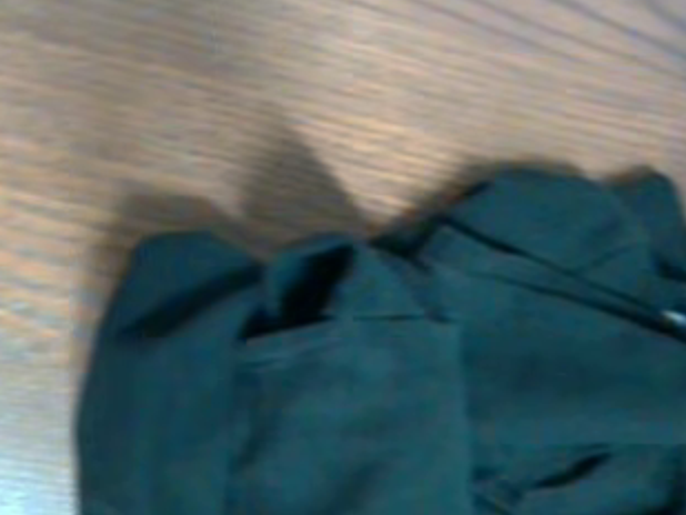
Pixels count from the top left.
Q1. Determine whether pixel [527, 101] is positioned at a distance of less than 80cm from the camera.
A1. Yes

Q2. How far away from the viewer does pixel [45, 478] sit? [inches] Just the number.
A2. 11.1

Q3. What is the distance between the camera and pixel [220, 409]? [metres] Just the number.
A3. 0.260

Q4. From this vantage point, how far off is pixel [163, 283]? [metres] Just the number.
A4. 0.280

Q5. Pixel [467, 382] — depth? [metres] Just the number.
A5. 0.322

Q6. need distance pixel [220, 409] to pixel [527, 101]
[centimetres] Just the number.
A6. 23.5

